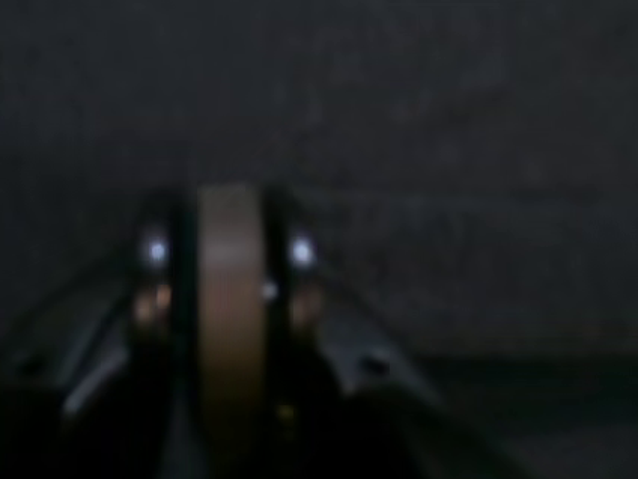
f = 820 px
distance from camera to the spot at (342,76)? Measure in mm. 250
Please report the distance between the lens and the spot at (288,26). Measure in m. 0.246
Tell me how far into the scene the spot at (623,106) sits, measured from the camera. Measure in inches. 11.2
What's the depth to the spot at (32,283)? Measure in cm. 20.4
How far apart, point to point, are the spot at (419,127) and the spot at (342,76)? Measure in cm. 2.8
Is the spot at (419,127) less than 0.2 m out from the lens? No.
